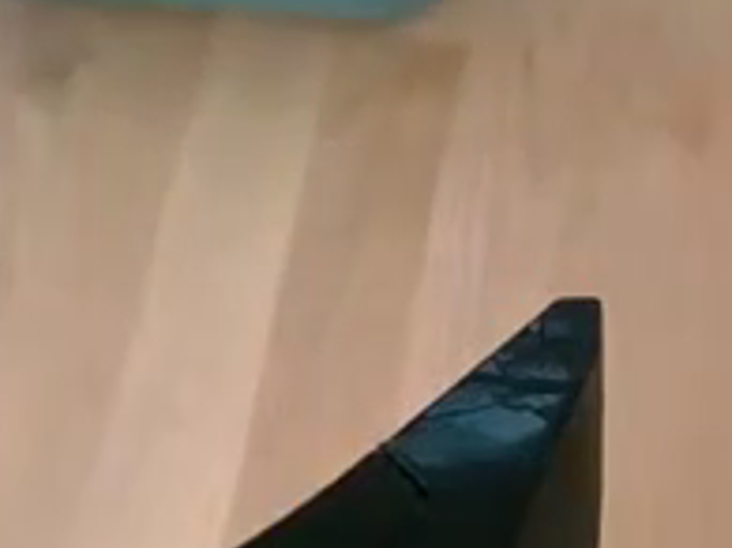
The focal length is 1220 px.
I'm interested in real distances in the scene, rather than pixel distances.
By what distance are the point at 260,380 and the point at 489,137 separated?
0.116 metres

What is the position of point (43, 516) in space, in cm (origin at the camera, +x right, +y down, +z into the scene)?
(-10.3, 7.9, 44.2)

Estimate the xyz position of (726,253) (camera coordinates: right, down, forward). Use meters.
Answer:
(0.126, -0.007, 0.413)

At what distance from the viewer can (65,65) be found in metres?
0.473

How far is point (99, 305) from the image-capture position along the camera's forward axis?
0.453 meters

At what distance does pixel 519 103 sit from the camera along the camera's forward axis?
1.435 feet

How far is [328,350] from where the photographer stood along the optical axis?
0.434 m

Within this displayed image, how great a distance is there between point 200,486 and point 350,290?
81 millimetres

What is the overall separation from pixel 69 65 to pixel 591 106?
0.193 meters

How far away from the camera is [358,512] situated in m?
0.069

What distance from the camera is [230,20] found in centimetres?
46.4

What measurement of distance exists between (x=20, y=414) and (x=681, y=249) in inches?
9.16

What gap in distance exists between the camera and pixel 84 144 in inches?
18.32

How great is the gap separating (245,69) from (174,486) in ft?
0.487

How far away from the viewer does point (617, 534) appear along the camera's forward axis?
15.91 inches

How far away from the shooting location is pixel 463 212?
43.4cm

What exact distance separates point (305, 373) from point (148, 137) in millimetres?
105

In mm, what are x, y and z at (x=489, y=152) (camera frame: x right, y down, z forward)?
(45, -44, 436)
